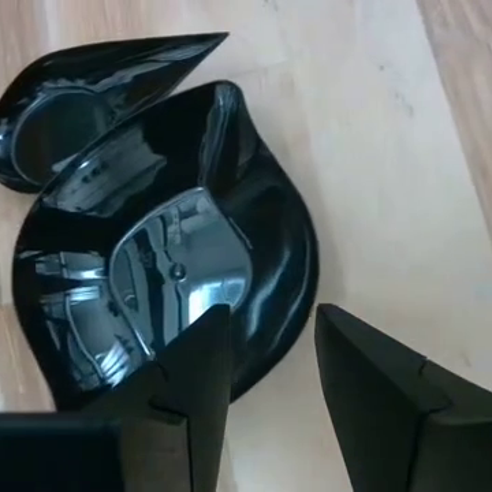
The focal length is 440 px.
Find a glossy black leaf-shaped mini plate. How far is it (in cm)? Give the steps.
Position in the image: (167, 233)
Edges: (24, 328), (303, 201)
Apparent size = √((303 - 24)² + (328 - 201)²) = 307 px
True size ≈ 9.1 cm
Depth = focal length × true size / apparent size = 440 × 9.1 / 307 = 13.0 cm
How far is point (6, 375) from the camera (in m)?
0.15
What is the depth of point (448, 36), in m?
0.14
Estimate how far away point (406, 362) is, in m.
0.07
